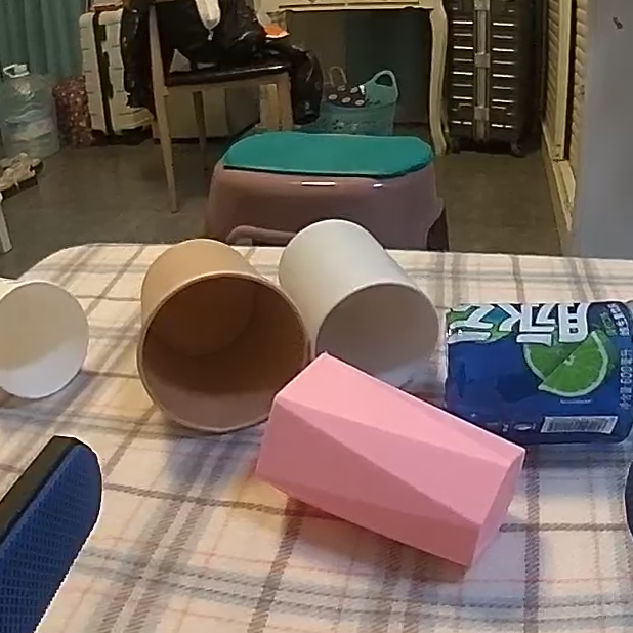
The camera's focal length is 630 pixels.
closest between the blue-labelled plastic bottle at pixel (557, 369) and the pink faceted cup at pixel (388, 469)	The pink faceted cup.
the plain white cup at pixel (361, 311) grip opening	2.5 in.
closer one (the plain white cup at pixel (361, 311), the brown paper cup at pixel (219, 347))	The plain white cup.
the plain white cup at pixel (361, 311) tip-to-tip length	4.4 in.
